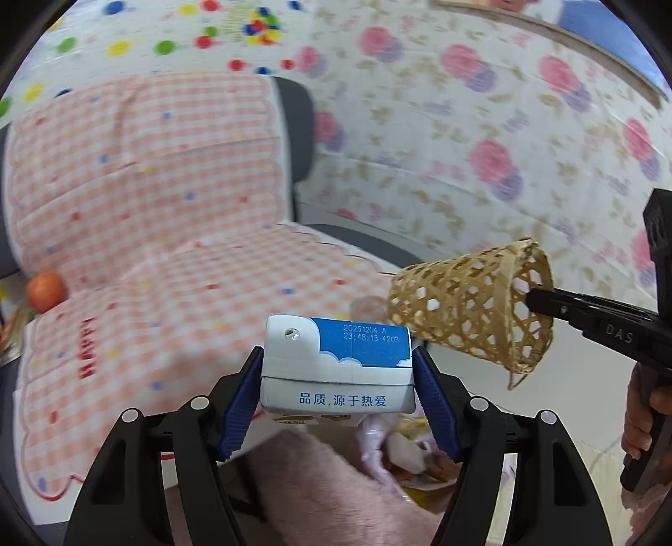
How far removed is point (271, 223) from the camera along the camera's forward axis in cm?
53.6

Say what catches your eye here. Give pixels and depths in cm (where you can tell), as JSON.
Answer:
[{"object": "pink checked cloth", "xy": [147, 202], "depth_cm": 33.0}, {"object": "pink fluffy mat", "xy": [319, 487], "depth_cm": 22.8}, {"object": "orange fruit", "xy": [46, 292]}]

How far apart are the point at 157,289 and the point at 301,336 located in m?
0.292

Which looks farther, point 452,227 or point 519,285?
point 452,227

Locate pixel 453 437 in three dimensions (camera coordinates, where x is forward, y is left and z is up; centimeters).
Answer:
(6.1, -3.3, -4.4)

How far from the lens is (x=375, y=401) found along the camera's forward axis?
0.316ft

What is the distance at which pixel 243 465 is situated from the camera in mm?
246

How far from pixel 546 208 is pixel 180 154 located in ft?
2.477

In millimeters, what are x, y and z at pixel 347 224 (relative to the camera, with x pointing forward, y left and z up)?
(787, -28, 192)

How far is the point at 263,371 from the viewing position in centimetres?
9.0

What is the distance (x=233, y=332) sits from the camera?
244 millimetres

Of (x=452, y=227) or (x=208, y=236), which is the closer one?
(x=208, y=236)

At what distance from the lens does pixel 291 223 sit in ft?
1.813

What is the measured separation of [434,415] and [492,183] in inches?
23.85

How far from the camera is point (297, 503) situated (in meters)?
0.216

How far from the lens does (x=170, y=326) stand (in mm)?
228

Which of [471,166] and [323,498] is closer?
[323,498]

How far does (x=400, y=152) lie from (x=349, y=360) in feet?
2.123
